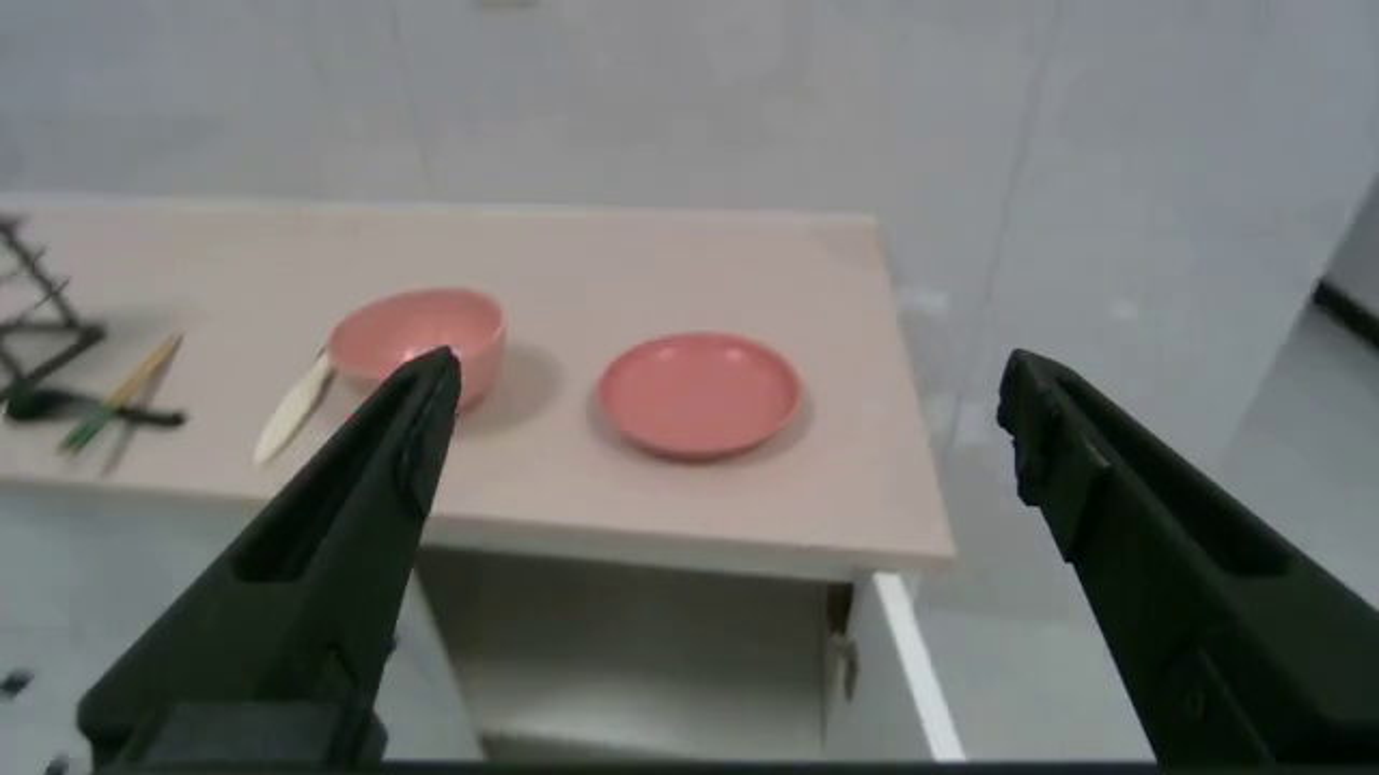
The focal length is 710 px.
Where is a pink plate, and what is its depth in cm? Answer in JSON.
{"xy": [701, 390], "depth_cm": 61.5}
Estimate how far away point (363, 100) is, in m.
0.933
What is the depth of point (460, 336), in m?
0.636
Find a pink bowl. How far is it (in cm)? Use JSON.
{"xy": [419, 321], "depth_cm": 63.4}
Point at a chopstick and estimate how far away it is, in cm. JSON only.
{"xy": [136, 379], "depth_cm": 64.1}
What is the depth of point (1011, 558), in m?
1.281
